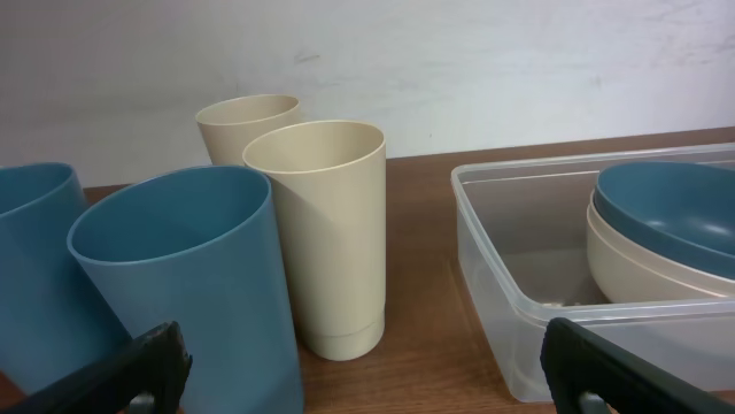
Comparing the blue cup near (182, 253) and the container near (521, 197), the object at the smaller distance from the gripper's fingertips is the blue cup.
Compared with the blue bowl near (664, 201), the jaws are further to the left in the image.
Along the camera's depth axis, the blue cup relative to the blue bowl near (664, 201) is closer.
